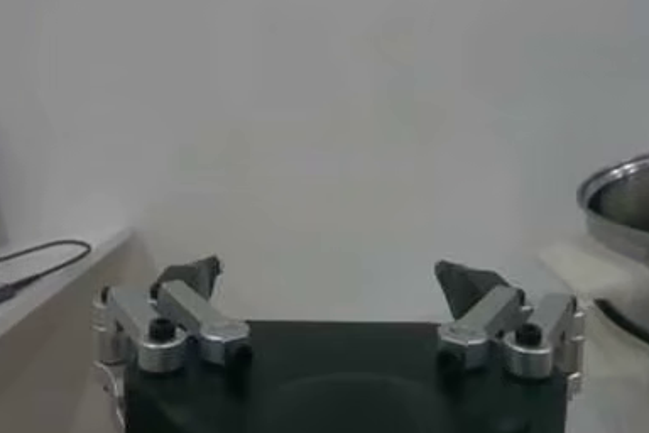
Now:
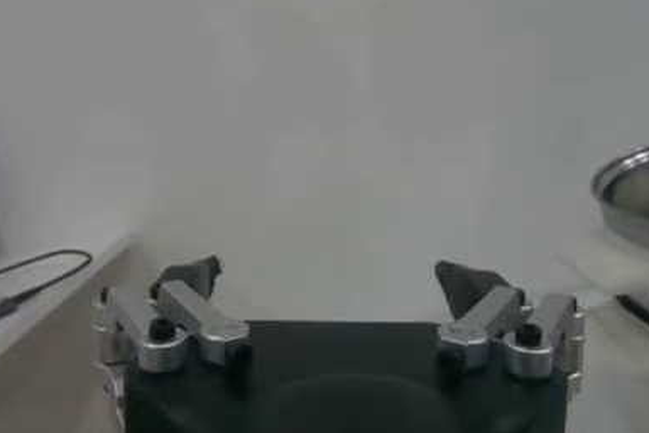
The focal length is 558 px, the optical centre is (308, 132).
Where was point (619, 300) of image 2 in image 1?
[598, 305]
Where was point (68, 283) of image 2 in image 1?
[67, 271]
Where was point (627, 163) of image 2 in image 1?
[615, 173]
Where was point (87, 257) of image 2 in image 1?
[86, 248]
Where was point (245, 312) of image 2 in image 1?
[246, 310]
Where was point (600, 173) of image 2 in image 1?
[587, 182]
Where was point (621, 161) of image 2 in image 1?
[608, 171]
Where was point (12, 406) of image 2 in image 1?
[10, 393]
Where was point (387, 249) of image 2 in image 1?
[382, 251]
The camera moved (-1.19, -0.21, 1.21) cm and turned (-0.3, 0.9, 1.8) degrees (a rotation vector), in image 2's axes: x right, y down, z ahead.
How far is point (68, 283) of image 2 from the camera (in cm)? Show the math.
Match in image 1: (67, 271)
Lens distortion: small
With the camera's turn undone = (67, 271) rotated by (0.3, -0.9, -1.8) degrees = (61, 277)
Parallax in x = 61 − 68 = -7 px, too small to triangulate
Estimated depth ≈ 56.7 cm
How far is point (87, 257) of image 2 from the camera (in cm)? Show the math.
Match in image 1: (86, 248)
Lens distortion: small
With the camera's turn undone = (86, 248) rotated by (0.3, -0.9, -1.8) degrees = (80, 253)
Parallax in x = 80 − 87 = -7 px, too small to triangulate
Estimated depth ≈ 62.4 cm
